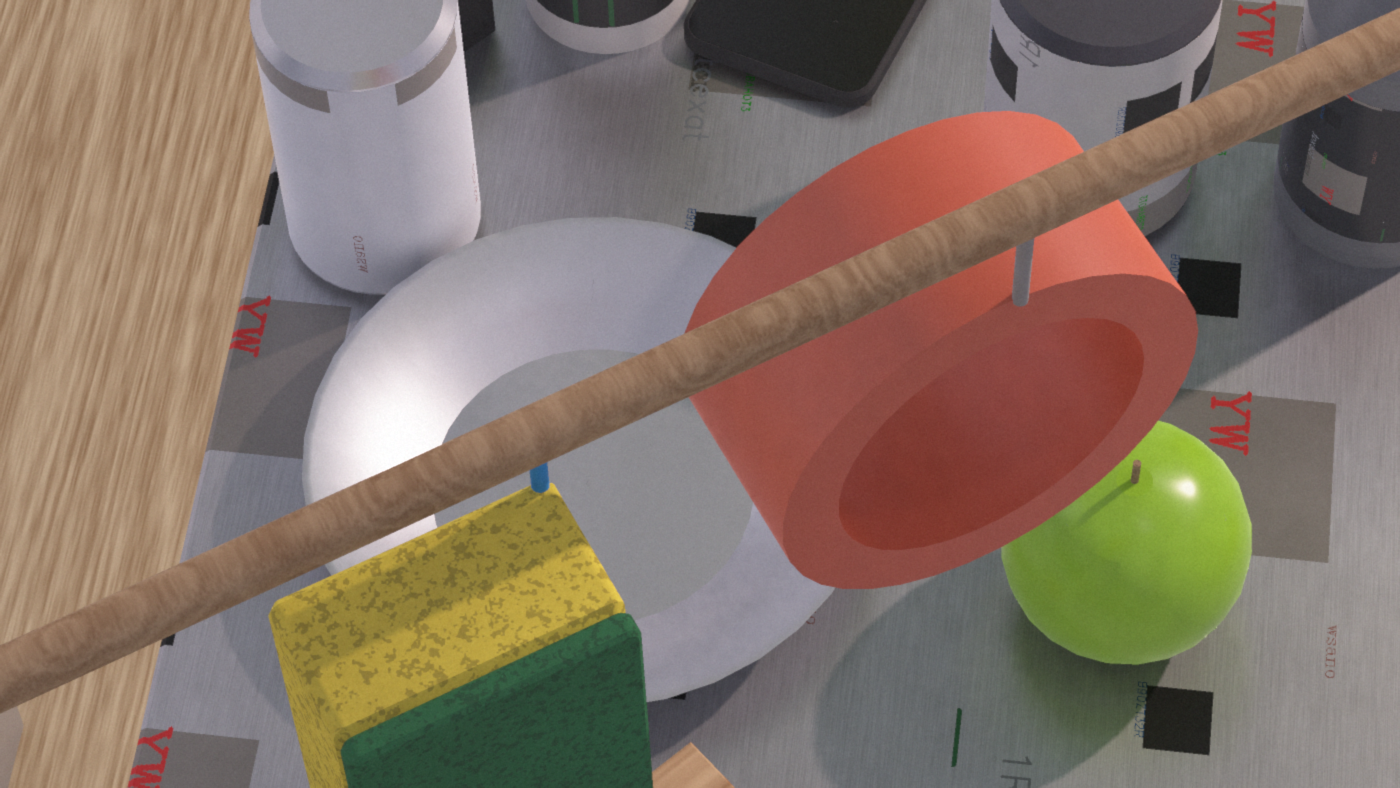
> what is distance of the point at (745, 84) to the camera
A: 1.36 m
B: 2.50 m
A
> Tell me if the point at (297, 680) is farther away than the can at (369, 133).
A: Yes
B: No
B
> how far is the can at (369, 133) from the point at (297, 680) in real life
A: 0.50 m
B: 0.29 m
A
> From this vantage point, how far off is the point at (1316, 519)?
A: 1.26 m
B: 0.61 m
A
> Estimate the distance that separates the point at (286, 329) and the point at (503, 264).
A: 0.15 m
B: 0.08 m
B
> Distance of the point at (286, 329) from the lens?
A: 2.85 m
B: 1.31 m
B
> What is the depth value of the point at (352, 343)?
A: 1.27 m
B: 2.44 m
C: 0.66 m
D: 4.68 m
A
